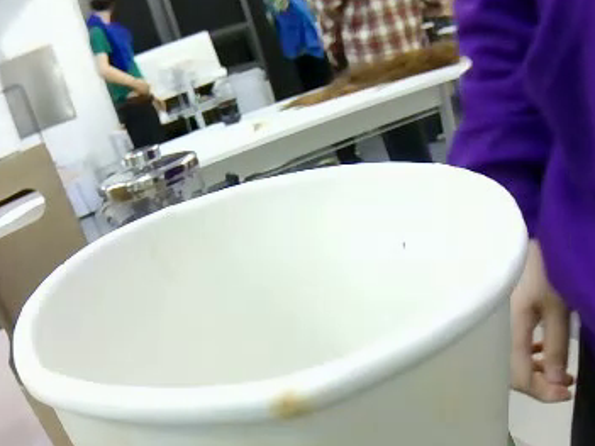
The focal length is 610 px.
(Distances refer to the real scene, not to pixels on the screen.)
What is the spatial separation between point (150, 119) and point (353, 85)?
2787 millimetres

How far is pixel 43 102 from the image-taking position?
5525 mm

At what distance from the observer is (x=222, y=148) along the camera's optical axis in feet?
5.287

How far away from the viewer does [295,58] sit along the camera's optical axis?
14.252 ft

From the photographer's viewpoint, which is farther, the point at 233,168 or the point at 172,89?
the point at 172,89

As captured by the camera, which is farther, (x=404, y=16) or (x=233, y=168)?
(x=404, y=16)

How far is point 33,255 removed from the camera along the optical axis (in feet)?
1.375

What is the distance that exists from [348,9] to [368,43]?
16.1 centimetres

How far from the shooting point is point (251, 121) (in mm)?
1946

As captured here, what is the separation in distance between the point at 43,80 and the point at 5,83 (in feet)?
1.198

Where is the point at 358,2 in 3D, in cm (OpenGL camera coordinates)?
(23.0, 84.8, -226.8)

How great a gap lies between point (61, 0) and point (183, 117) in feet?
6.948

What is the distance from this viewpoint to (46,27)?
18.011 feet

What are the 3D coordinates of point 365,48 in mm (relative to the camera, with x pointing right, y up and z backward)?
(258, 675, -2313)

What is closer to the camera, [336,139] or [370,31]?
[336,139]

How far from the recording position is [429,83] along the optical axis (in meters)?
1.708

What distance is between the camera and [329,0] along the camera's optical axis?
7.563ft

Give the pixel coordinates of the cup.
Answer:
[280,389]
